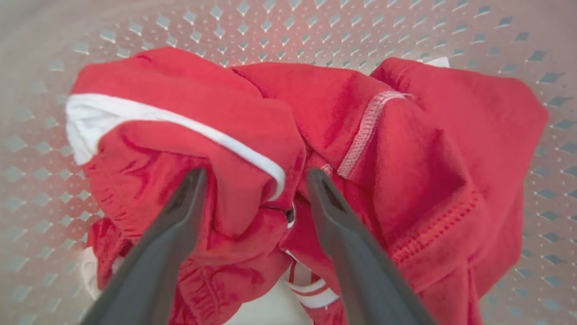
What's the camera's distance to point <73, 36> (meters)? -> approx. 0.095 m
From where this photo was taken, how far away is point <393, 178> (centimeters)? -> approx. 11.8 cm
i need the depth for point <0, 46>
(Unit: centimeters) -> approx. 7.9 cm
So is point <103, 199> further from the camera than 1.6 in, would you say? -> yes
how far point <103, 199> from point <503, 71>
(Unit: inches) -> approx. 8.4 in
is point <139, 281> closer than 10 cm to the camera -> yes
